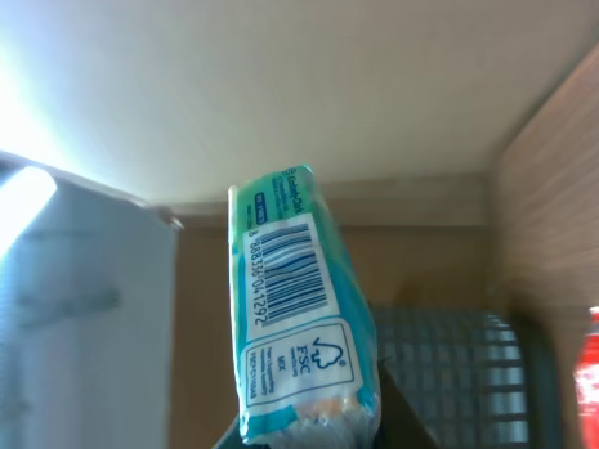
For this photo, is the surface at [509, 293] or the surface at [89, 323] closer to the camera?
The surface at [509, 293]
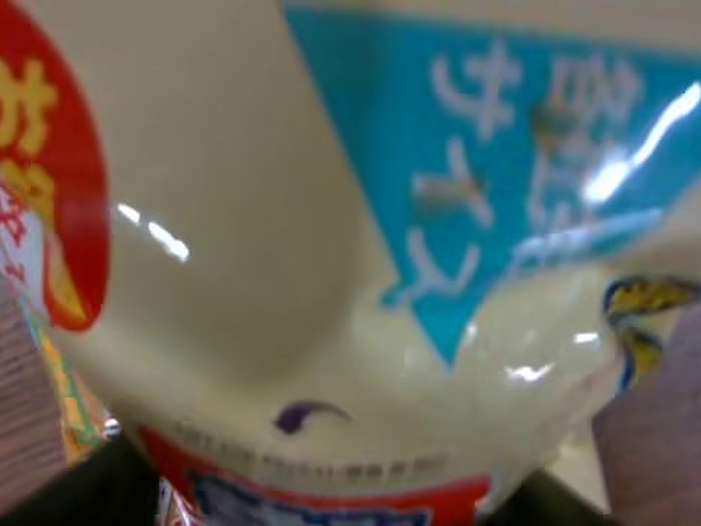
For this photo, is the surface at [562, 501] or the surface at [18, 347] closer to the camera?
The surface at [562, 501]
